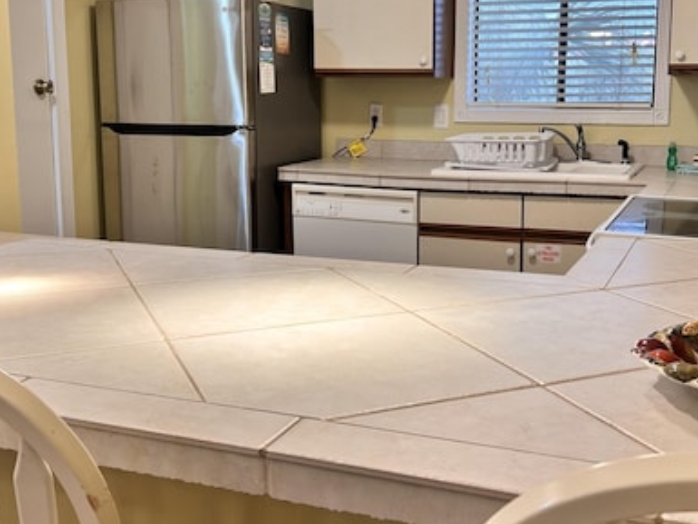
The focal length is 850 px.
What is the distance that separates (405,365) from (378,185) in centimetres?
245

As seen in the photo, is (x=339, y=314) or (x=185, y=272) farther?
(x=185, y=272)

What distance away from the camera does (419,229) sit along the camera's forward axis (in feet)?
11.2

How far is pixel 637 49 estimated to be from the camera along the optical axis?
3.67 meters

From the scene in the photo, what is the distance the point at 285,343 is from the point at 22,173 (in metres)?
2.86

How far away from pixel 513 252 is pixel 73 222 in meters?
1.96

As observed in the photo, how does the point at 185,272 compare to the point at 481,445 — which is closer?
the point at 481,445

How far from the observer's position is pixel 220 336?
117 cm

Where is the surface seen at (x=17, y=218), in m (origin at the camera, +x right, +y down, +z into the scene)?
(-0.86, -0.12, 2.26)

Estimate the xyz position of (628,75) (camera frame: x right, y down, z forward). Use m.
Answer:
(1.24, -0.83, 3.69)

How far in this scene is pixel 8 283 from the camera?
1.49m

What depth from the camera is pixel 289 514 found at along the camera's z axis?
1.06 metres

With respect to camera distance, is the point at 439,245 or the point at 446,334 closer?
the point at 446,334

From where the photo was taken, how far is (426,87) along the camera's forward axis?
4.01 m

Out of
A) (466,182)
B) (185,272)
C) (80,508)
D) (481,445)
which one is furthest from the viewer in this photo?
(466,182)

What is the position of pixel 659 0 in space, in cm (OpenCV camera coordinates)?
(134, -113, 358)

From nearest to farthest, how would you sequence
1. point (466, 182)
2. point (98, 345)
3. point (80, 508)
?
1. point (80, 508)
2. point (98, 345)
3. point (466, 182)

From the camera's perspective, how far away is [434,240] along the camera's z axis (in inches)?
133

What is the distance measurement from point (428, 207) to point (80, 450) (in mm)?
2791

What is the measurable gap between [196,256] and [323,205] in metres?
1.89

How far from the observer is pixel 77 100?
3.81 metres

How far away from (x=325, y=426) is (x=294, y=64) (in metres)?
3.18

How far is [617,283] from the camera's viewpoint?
142cm
